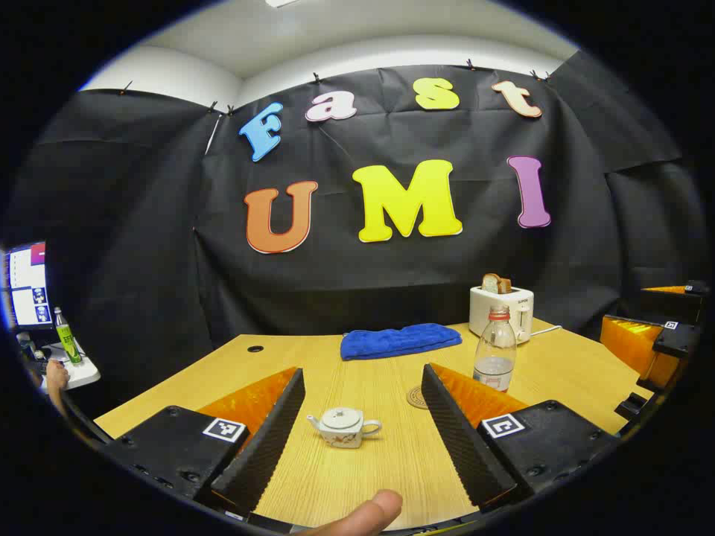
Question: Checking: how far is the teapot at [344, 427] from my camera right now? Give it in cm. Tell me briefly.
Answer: The estimated depth of the teapot at [344, 427] from the camera is 22.2 cm.

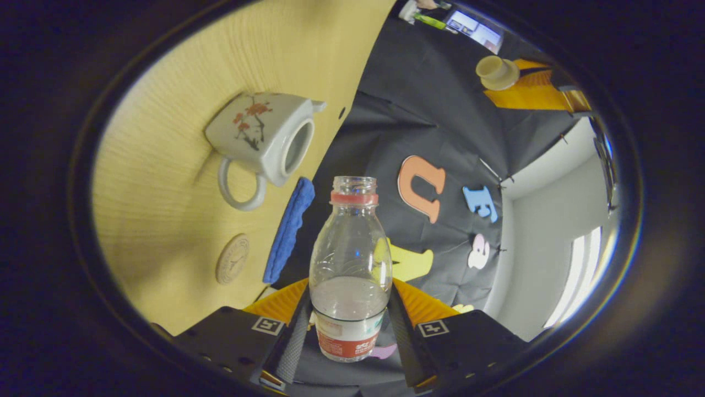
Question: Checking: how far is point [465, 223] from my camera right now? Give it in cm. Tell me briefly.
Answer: The estimated depth of point [465, 223] from the camera is 91.9 cm.

